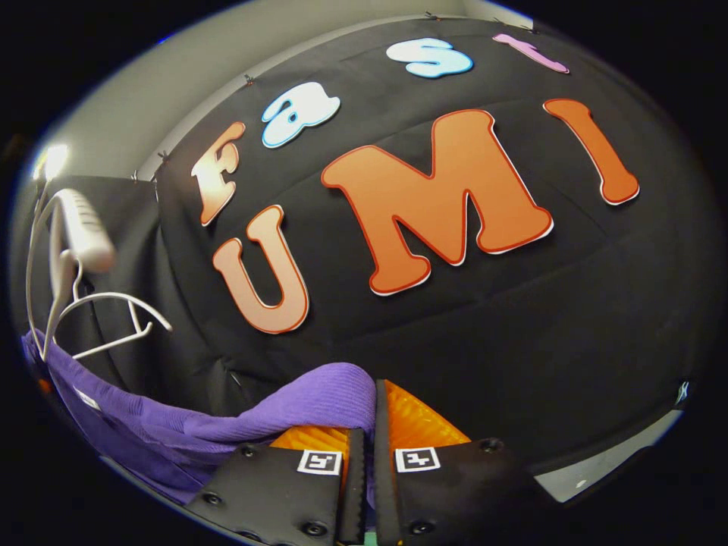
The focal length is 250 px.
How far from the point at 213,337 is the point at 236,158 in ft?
2.259

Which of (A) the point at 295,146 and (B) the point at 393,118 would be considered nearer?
(B) the point at 393,118

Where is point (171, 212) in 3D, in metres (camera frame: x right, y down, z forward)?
(-0.821, -0.299, 0.763)

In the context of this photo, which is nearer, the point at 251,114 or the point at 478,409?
the point at 478,409

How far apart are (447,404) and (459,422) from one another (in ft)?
0.237

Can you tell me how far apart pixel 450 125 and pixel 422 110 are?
0.253ft

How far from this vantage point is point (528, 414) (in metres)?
0.370

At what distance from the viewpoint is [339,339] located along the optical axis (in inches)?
20.41

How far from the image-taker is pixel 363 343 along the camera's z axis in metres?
0.497

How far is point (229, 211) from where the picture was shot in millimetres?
614

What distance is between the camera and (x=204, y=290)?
69.9cm

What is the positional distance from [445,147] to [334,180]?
239 mm

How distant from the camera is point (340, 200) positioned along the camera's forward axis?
481mm

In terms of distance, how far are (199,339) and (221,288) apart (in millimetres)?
289

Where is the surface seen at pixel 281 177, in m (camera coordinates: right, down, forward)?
(-0.202, -0.269, 0.534)

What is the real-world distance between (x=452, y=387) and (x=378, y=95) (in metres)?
0.770

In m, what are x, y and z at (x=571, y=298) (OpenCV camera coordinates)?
(0.400, 0.052, 0.340)

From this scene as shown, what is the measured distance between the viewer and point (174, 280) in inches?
29.71

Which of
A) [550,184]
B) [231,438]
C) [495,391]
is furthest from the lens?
[495,391]

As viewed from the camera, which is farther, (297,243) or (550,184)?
(297,243)

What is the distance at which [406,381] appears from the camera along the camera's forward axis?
46.9cm

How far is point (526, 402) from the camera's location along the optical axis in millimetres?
374

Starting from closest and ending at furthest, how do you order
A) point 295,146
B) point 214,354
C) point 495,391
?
point 495,391 → point 295,146 → point 214,354
